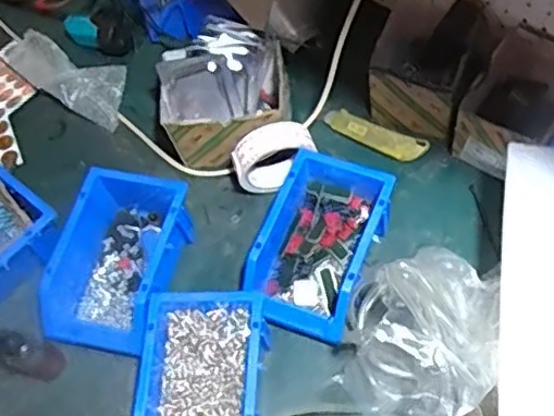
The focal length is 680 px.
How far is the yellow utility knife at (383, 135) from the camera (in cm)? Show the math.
Edge pixels: (324, 116), (425, 154)
Actual span across the view ≈ 13.2 cm
Span in the image = √((425 - 324)² + (154 - 116)²) = 108 px
Distance from the camera = focal length · actual span / span in the image = 680 · 13.2 / 108 = 83.1 cm
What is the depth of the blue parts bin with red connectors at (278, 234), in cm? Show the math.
Edge pixels: (349, 162), (282, 328)
Actual span across the view ≈ 19.6 cm
Span in the image = √((349 - 282)² + (328 - 162)²) = 179 px
Distance from the camera = focal length · actual span / span in the image = 680 · 19.6 / 179 = 74.5 cm
